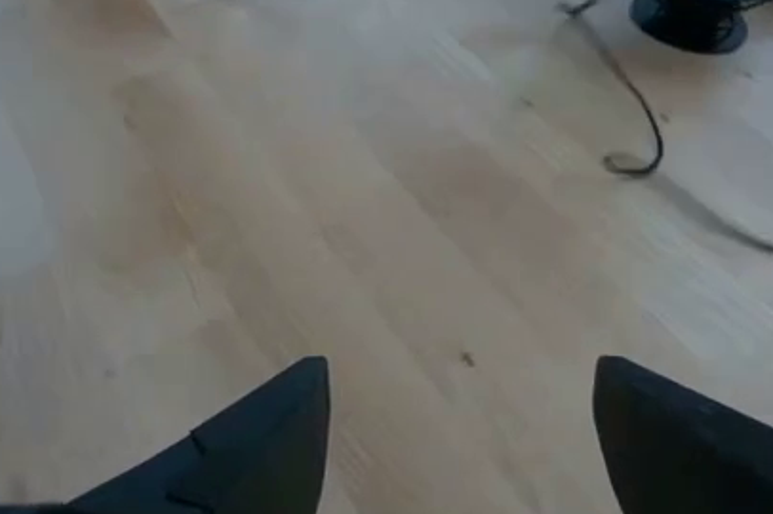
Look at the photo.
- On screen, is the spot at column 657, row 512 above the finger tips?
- No.
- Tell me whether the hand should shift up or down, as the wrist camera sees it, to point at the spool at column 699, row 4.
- Up.
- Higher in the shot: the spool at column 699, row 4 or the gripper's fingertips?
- The spool at column 699, row 4.
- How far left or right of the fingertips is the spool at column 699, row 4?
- 14.9 cm to the right.
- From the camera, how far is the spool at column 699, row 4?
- Approx. 33.1 cm.
